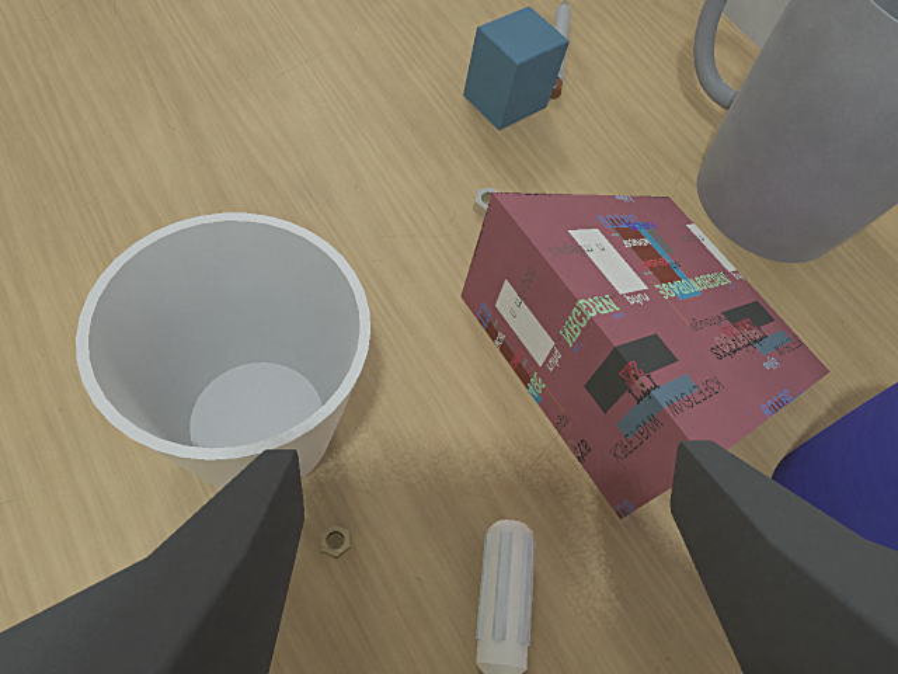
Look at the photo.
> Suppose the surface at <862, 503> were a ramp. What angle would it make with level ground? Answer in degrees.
88 deg
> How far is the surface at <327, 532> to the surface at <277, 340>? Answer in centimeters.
7.3 centimetres
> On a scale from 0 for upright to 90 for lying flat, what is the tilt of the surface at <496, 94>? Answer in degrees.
0 deg
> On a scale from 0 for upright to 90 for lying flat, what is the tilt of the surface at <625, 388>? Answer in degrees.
0 deg
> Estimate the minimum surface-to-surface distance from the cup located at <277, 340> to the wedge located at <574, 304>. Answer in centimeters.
6.2 centimetres
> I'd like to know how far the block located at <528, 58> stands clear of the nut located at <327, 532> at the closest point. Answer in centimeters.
21.7 centimetres
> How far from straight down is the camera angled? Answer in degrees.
30 deg
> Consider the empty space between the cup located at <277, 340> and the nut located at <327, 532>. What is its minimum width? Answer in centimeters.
2.1 centimetres
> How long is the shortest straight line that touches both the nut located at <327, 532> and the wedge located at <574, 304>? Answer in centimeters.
9.2 centimetres
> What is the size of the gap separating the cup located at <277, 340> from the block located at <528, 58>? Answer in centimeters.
16.0 centimetres
